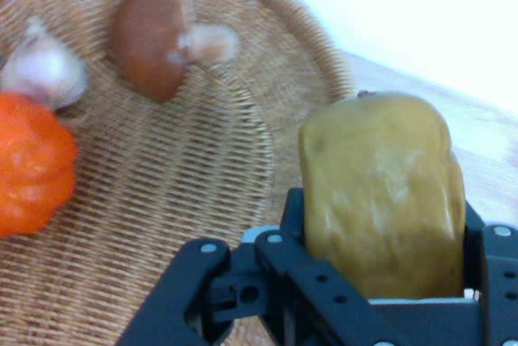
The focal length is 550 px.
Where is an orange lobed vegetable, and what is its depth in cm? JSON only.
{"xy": [33, 146], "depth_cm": 29.4}
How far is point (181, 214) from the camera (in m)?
0.366
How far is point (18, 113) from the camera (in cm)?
29.5
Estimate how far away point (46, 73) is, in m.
0.331
